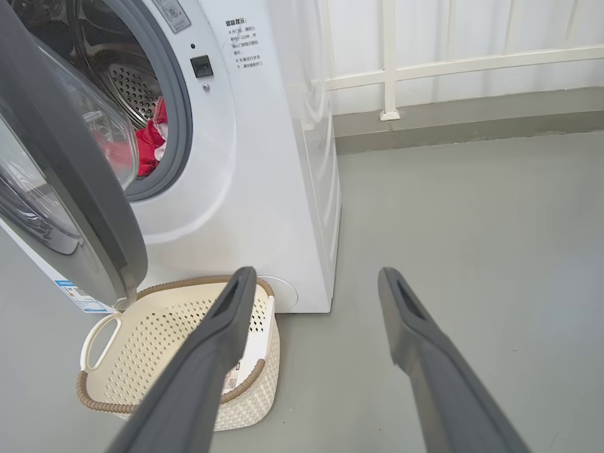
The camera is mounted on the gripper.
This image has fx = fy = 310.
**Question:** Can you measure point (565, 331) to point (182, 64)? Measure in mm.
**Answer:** Around 644 millimetres.

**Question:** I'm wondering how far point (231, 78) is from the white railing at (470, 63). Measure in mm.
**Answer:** Around 972 millimetres.

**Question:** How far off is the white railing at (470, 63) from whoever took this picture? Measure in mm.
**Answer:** Around 983 millimetres.

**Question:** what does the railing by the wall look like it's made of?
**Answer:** white painted metal

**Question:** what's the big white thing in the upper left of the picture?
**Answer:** it's a front-loading washing machine with its door open.

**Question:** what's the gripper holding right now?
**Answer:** nothing, it's open and empty

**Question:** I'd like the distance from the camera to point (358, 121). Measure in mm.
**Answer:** Around 1098 millimetres.

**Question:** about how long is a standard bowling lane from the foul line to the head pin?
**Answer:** it's about 60 feet, or roughly 18 meters.

